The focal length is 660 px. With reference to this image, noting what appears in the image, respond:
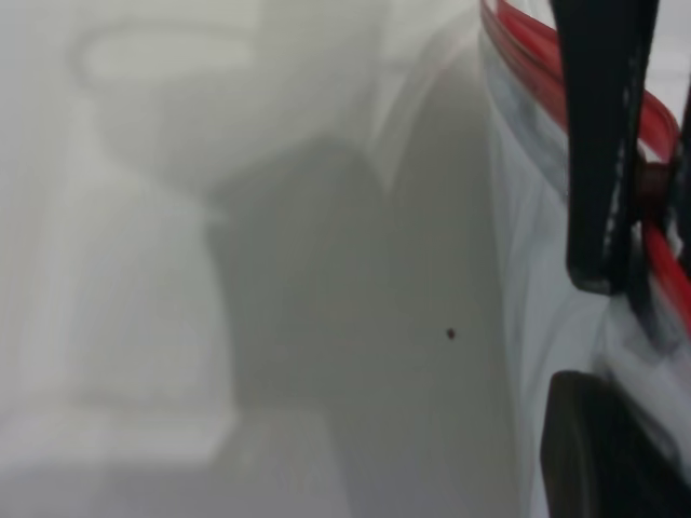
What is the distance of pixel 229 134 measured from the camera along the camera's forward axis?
303 mm

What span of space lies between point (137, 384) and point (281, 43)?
175 mm

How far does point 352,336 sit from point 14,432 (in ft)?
0.445

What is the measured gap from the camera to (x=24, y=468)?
23.8 centimetres

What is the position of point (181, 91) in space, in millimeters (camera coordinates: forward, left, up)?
(301, 77, 80)

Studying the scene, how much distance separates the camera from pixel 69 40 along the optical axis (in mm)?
288

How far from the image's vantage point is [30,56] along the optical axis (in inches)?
11.06

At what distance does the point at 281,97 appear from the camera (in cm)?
31.6

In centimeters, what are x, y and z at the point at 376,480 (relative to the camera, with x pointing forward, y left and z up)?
(27.6, -1.0, -8.9)

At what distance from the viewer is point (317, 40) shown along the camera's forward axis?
33.0cm

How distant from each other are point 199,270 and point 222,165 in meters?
0.051

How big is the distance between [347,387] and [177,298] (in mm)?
81

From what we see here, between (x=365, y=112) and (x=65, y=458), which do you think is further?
(x=365, y=112)

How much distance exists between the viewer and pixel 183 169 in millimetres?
292

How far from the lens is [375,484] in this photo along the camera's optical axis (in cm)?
27.5

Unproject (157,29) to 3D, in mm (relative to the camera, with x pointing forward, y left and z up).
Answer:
(305, 89, 109)

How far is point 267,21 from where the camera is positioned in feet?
1.065

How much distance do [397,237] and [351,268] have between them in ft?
0.096

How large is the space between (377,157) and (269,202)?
0.060 m
